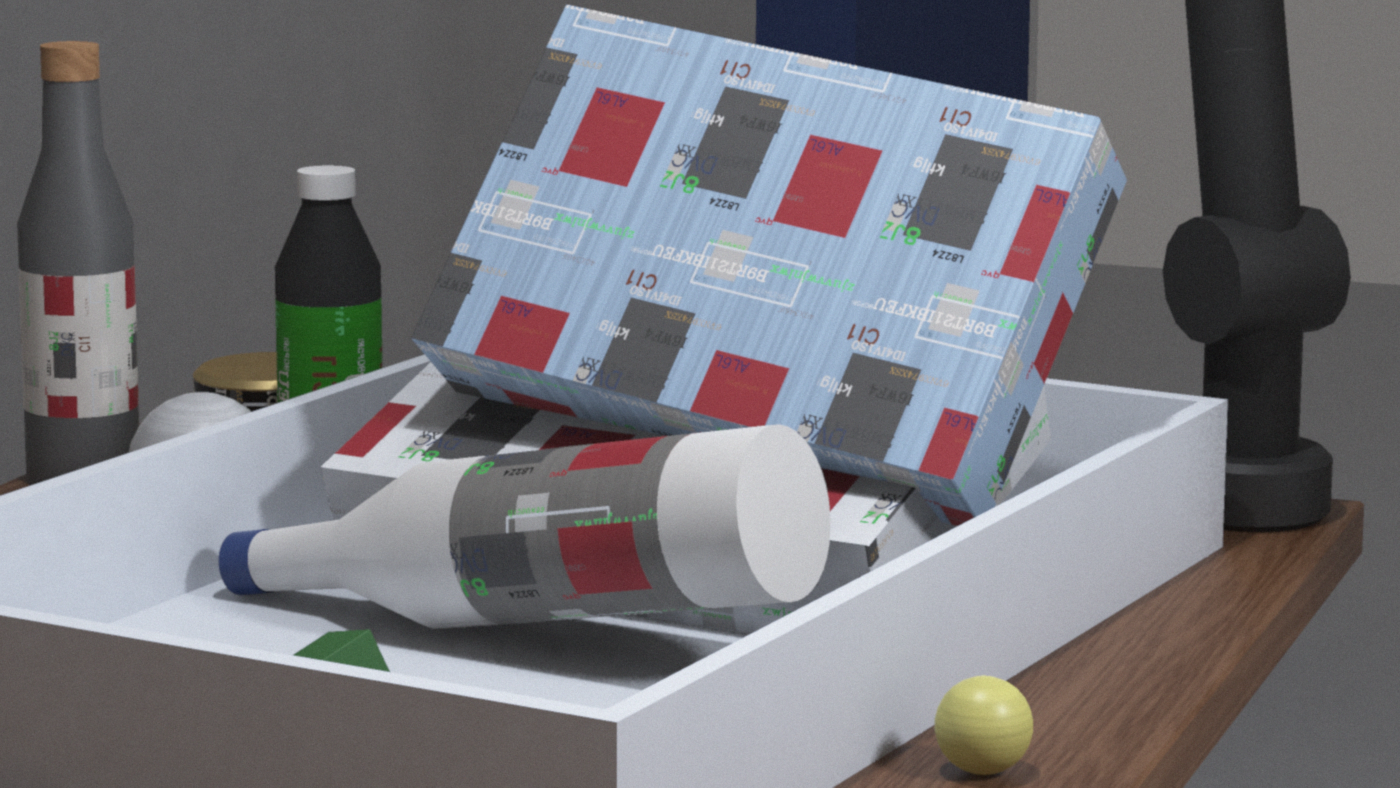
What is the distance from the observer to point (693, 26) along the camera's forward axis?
590.8 centimetres

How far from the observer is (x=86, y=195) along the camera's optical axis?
1954mm

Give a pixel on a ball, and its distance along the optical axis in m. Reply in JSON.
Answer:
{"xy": [983, 725], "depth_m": 1.512}

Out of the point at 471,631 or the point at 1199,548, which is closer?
the point at 471,631

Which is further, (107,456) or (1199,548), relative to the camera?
(107,456)

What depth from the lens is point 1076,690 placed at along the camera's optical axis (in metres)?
1.65

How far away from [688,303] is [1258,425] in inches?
13.19

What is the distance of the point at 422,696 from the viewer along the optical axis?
54.82 inches

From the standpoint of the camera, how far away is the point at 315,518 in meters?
1.87

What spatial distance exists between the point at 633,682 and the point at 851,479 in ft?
0.48

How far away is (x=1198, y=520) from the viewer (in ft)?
6.07

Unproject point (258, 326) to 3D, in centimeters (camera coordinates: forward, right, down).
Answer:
(513.4, -59.8, -9.1)

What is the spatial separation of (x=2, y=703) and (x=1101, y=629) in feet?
1.71

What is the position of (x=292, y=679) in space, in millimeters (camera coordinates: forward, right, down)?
(1420, -153, 107)

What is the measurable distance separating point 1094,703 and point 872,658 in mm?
138

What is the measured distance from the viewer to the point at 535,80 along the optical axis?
1833mm

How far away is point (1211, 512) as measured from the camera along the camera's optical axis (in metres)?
1.86

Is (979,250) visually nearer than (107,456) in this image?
Yes
